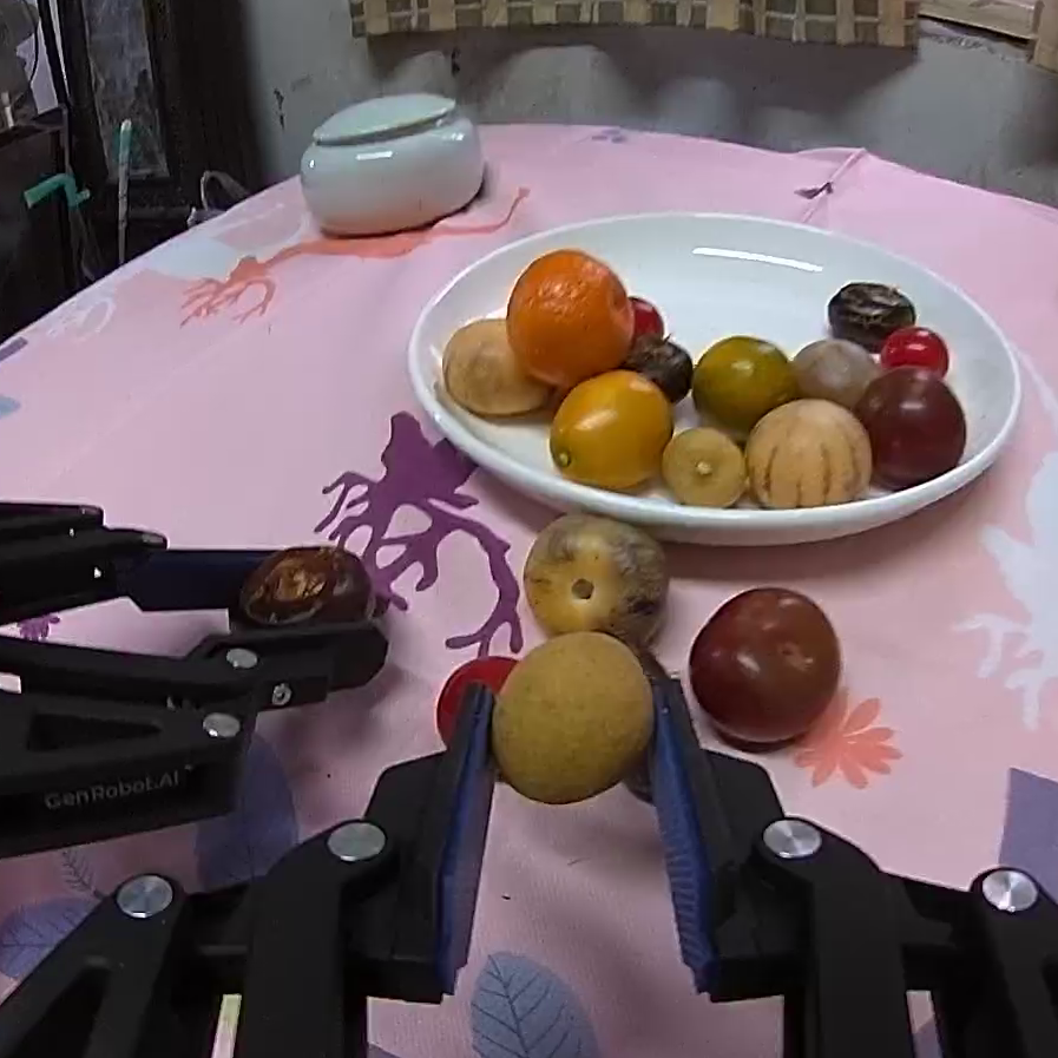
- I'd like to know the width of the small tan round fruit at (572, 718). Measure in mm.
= 25
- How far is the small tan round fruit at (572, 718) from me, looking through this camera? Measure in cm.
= 10.4
